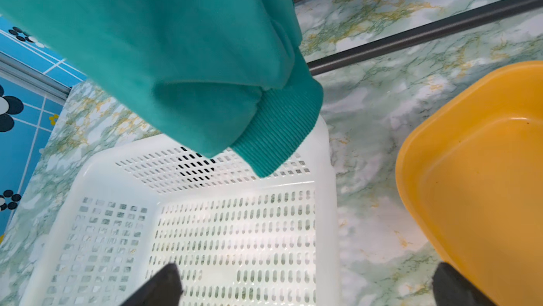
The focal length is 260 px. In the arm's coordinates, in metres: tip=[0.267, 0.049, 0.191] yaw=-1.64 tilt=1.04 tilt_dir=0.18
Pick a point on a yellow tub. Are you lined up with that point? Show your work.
Yellow tub: pixel (517, 184)
Where the gripper would land if lowered straight down: (380, 288)
Gap right in the image ≈ 0.128 m
Gap up in the image ≈ 0.075 m
Image right, in the arm's axes = (cos(yaw), sin(yaw)) = (cos(-1.64), sin(-1.64)) = (-0.069, -0.998)
Image up, in the arm's axes = (-sin(yaw), cos(yaw)) = (0.998, -0.069)
Move = gap right × image right + gap up × image up = 0.128 × (-0.069, -0.998) + 0.075 × (0.998, -0.069) = (0.066, -0.133) m
New position = tip + move = (0.267, 0.049) + (0.066, -0.133) = (0.333, -0.084) m
Distance to move = √(0.066² + (-0.133)²) = 0.148 m
Lined up (within 0.02 m)? 0.148 ≥ 0.02, so no
